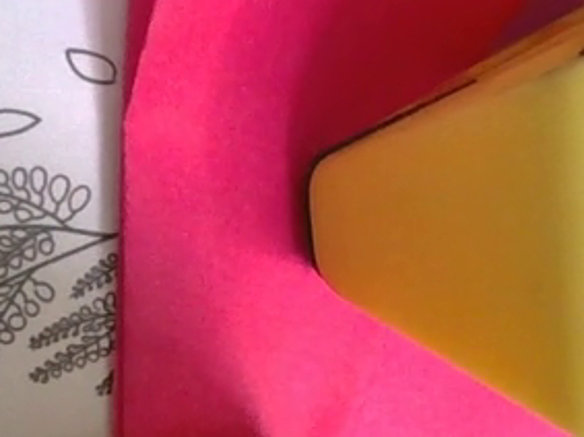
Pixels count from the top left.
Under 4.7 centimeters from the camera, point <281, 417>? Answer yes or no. No
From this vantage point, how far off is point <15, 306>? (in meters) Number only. 0.077
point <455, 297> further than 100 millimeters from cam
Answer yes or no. No
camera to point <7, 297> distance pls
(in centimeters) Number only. 7.6
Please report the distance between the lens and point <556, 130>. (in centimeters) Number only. 6.6
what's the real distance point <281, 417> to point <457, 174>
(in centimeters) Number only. 3.8
